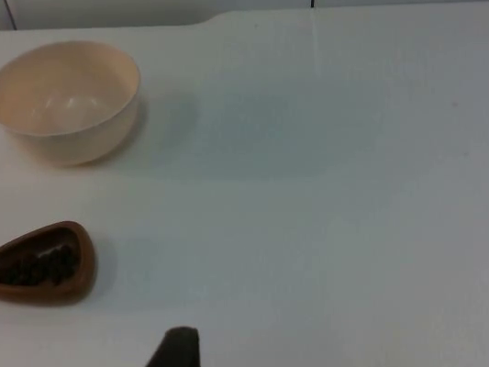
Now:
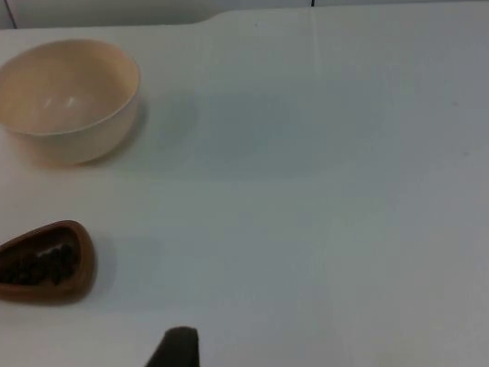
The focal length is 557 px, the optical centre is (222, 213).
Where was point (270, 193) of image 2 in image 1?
[270, 193]
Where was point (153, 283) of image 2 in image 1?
[154, 283]
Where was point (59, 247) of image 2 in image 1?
[59, 248]
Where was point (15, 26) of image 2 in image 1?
[15, 27]
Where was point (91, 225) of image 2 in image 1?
[91, 225]
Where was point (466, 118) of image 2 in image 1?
[467, 118]
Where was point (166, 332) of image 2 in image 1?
[167, 332]
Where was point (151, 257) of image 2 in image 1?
[152, 257]
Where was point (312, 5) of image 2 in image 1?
[312, 6]
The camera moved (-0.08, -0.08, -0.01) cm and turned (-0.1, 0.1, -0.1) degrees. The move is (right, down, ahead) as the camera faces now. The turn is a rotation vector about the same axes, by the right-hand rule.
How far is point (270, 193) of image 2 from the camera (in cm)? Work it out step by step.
In image 1: (270, 193)
Lens distortion: small
Without the rotation = (270, 193) rotated by (0.1, -0.1, 0.1) degrees = (269, 192)
Shift in x = 269 - 270 = -1 px, too small to triangulate
Depth ≈ 52.4 cm
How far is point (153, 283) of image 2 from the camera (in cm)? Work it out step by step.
In image 1: (154, 283)
Lens distortion: small
Without the rotation = (154, 283) rotated by (0.1, -0.1, 0.1) degrees = (153, 282)
Shift in y = 282 - 283 = -1 px, too small to triangulate
Depth ≈ 46.6 cm
